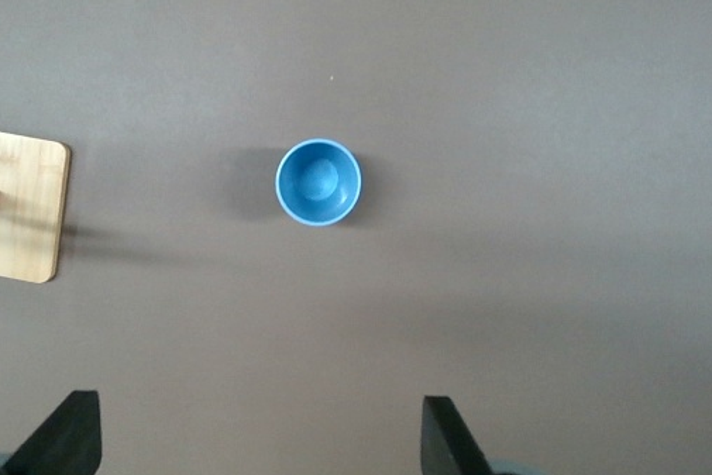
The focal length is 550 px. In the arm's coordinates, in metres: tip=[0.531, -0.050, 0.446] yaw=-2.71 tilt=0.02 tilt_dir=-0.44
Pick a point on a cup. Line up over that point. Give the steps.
Cup: at (317, 185)
Where the gripper would land: (292, 245)
Gap right in the image ≈ 0.030 m
Gap up in the image ≈ 0.067 m
Image right, in the arm's axes = (cos(yaw), sin(yaw)) = (cos(-2.71), sin(-2.71)) = (-0.908, -0.418)
Image up, in the arm's axes = (-sin(yaw), cos(yaw)) = (0.418, -0.908)
Move = gap right × image right + gap up × image up = 0.030 × (-0.908, -0.418) + 0.067 × (0.418, -0.908) = (0.001, -0.073) m
Target = tip + move = (0.531, -0.050) + (0.001, -0.073) = (0.532, -0.123) m
Length of the move = √(0.001² + (-0.073)²) = 0.073 m
Lined up before moving (within 0.02 m)? 0.073 ≥ 0.02, so no
